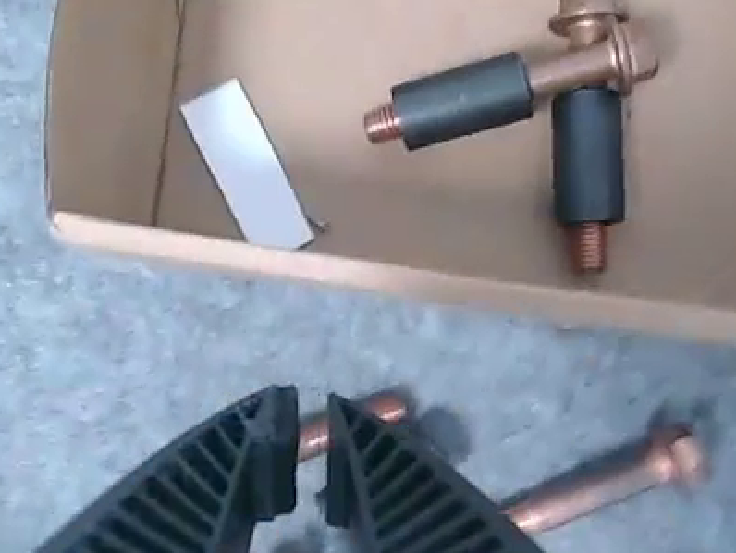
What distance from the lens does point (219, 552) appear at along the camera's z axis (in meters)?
0.100

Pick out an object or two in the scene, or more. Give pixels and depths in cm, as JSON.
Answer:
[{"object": "loose copper bolts", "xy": [600, 481], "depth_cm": 21.7}, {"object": "black sleeve", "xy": [470, 104], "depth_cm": 21.4}, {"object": "small white slip", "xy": [245, 167], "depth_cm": 23.2}]

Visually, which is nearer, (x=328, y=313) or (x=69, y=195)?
(x=69, y=195)

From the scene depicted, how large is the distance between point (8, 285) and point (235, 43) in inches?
3.66

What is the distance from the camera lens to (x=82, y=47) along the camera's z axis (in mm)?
180

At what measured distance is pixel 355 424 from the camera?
0.122 m

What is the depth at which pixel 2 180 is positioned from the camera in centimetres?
23.5

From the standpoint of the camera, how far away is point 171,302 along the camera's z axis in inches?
9.14

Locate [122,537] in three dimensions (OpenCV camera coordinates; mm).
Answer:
(-29, 31, 98)

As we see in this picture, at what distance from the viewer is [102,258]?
23.3cm

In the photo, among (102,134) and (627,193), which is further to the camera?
(627,193)

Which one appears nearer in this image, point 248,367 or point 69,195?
point 69,195

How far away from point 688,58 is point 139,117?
150 mm

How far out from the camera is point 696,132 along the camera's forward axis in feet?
0.757

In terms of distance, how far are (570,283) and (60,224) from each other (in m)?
0.133

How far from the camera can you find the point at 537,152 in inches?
9.10

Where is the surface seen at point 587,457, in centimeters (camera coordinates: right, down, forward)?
(5.9, 4.9, 22.6)
